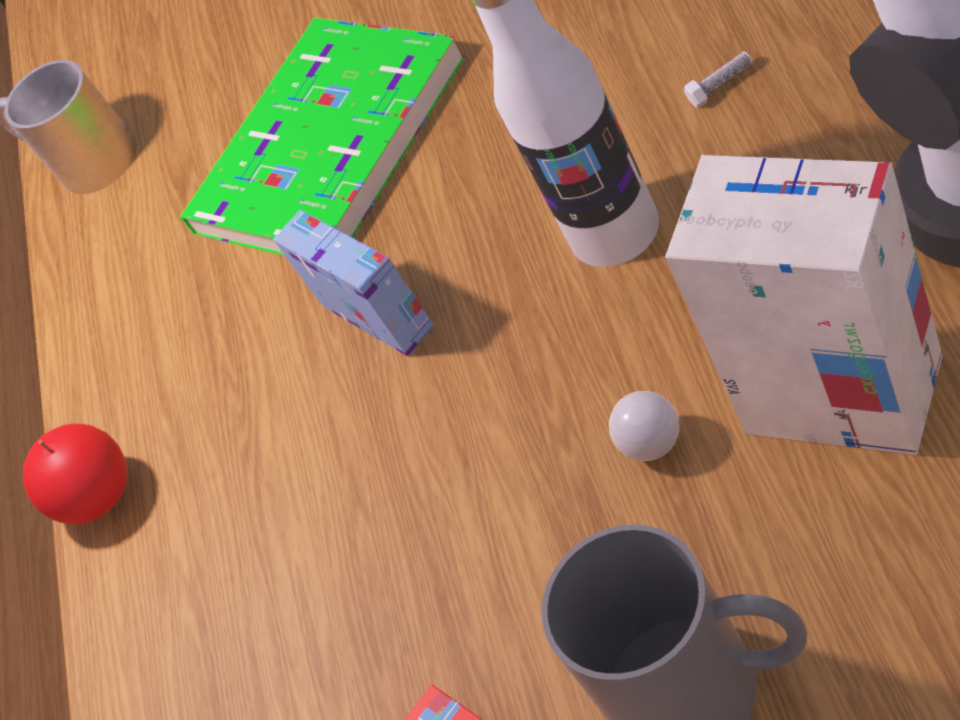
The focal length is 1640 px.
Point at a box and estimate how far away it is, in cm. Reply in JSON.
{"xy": [809, 299], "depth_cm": 78.7}
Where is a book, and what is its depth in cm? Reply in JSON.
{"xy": [324, 132], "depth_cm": 117.1}
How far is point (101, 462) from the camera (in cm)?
103.7
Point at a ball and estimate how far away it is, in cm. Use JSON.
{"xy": [644, 425], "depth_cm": 91.1}
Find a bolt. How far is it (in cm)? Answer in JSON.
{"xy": [715, 80], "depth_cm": 107.4}
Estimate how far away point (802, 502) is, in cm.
89.0
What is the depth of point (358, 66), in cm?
119.8
